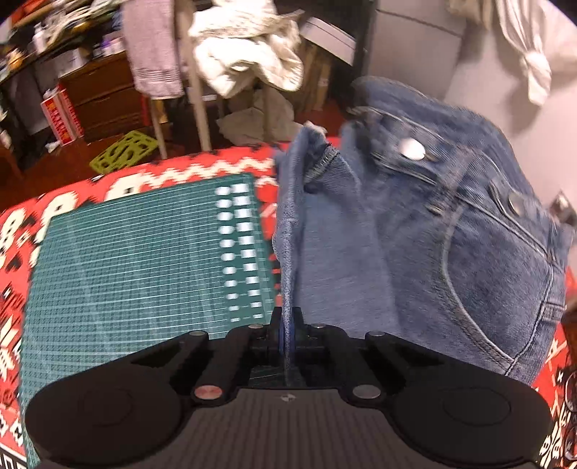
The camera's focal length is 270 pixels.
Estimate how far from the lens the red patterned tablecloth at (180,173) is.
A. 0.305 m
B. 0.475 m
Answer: A.
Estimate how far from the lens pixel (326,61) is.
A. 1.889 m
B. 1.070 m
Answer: B.
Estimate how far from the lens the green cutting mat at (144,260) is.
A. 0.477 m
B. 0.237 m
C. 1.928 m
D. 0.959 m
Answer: B.
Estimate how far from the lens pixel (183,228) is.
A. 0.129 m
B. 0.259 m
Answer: B.
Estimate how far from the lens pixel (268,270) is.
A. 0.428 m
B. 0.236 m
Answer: B.
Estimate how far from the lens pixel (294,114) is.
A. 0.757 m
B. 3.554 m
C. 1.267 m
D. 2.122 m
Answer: C.
